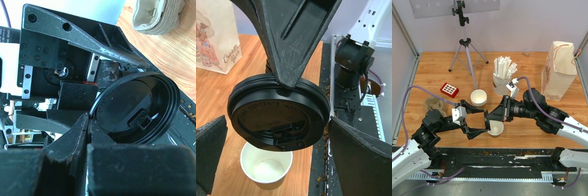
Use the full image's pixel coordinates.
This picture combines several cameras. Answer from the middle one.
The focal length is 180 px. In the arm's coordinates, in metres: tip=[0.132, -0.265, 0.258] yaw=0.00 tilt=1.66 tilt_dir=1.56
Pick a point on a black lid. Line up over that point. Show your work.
Black lid: pixel (278, 118)
Spot straight below the gripper: (277, 120)
Gap right in the picture ≈ 0.001 m
Gap up in the picture ≈ -0.006 m
Picture right, in the arm's axes = (cos(yaw), sin(yaw)) = (cos(0.00), sin(0.00)) = (1.000, 0.000)
Picture up, in the arm's axes = (-sin(yaw), cos(yaw)) = (0.000, 1.000)
Move = gap right × picture right + gap up × picture up = 0.001 × (1.000, 0.000) + (-0.006) × (0.000, 1.000) = (0.001, -0.006) m
Target = tip + move = (0.132, -0.265) + (0.001, -0.006) = (0.133, -0.271) m
Distance to move = √(0.001² + (-0.006)²) = 0.006 m
Lined up before the move (within 0.02 m)? 0.006 < 0.02, so yes
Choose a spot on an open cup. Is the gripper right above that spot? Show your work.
Open cup: pixel (266, 171)
Spot straight below the gripper: (277, 120)
Gap right in the picture ≈ -0.035 m
Gap up in the picture ≈ 0.054 m (measured parallel to the ground, though from here the point appears below the landing spot)
Picture right, in the arm's axes = (cos(yaw), sin(yaw)) = (cos(0.00), sin(0.00)) = (1.000, 0.000)
Picture up, in the arm's axes = (-sin(yaw), cos(yaw)) = (0.000, 1.000)
Move = gap right × picture right + gap up × picture up = -0.035 × (1.000, 0.000) + 0.054 × (0.000, 1.000) = (-0.035, 0.054) m
Target = tip + move = (0.132, -0.265) + (-0.035, 0.054) = (0.097, -0.211) m
Distance to move = √((-0.035)² + 0.054²) = 0.064 m
Lined up (within 0.02 m)? 0.064 ≥ 0.02, so no
